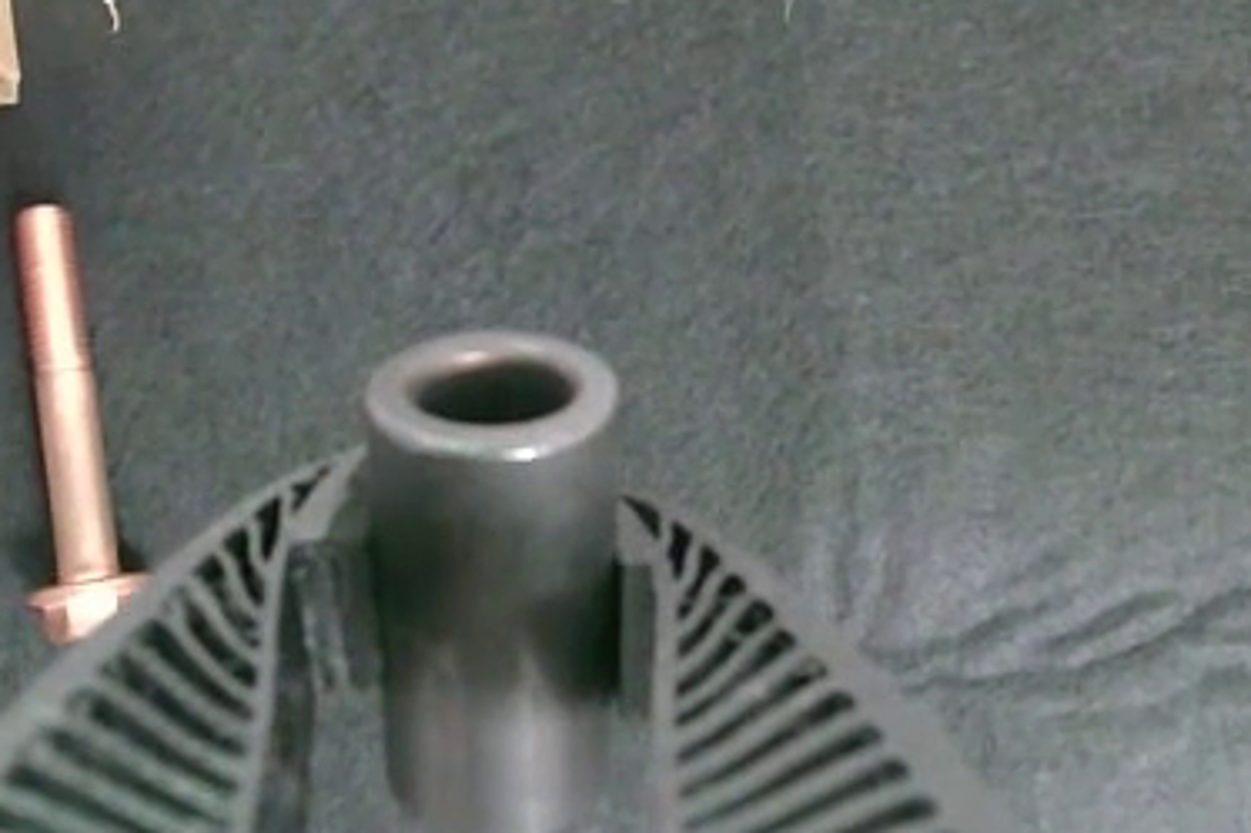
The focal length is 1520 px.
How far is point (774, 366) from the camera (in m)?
0.26
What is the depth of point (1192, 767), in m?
0.25
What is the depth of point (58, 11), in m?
0.27
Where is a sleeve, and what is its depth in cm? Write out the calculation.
Position in the image: (496, 617)
Endpoints: (359, 588), (620, 588)
Apparent size = 620 − 359 = 261 px
Actual size ≈ 2.1 cm
Distance = focal length × actual size / apparent size = 1520 × 2.1 / 261 = 12.2 cm
